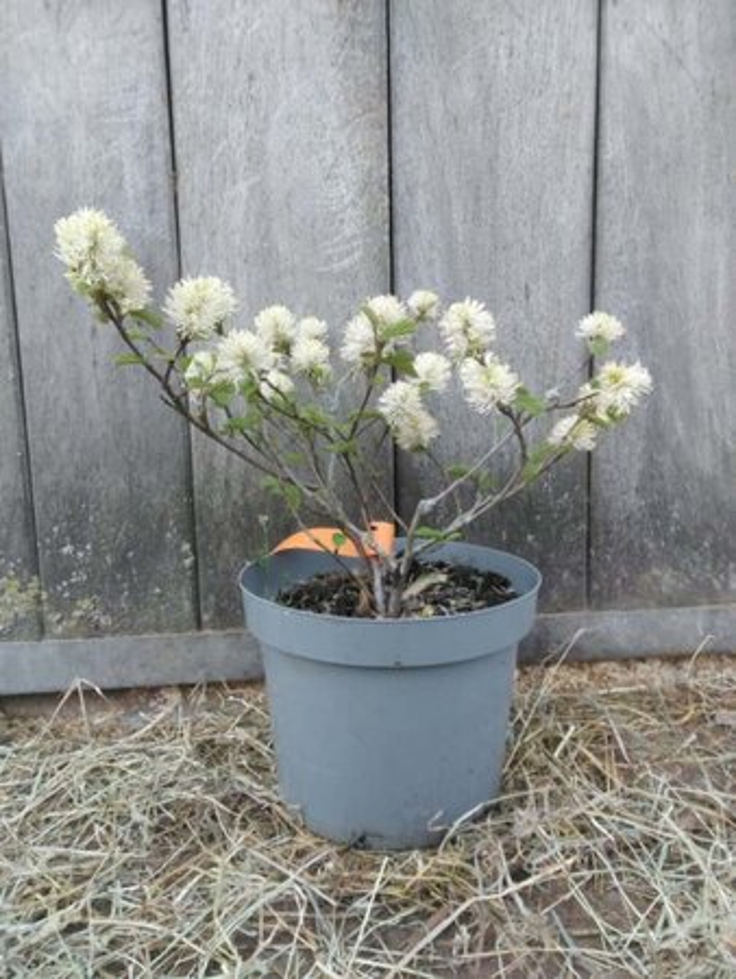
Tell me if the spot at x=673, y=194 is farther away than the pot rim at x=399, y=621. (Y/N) Y
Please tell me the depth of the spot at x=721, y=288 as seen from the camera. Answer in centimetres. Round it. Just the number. 136
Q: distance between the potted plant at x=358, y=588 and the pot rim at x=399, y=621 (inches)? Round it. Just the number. 5
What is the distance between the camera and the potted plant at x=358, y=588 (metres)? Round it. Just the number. 1.23
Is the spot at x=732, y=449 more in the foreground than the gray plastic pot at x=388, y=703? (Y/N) N
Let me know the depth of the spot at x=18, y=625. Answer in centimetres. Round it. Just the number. 135
